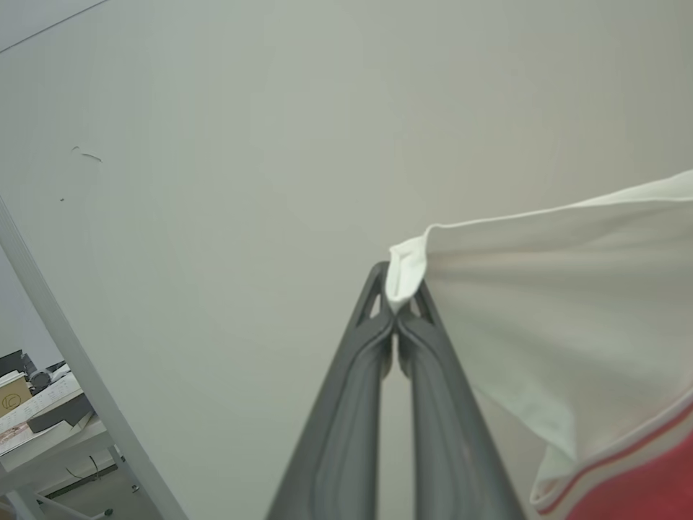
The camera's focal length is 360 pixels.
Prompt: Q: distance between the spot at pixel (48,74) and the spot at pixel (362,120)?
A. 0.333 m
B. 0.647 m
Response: A

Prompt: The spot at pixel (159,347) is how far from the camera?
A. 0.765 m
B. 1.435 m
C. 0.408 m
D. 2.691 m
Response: C

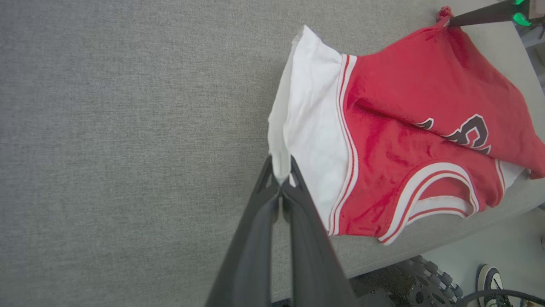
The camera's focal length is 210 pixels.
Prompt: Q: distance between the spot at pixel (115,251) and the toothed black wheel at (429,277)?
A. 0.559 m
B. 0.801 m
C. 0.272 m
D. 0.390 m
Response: A

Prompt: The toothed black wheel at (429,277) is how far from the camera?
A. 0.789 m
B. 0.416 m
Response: B

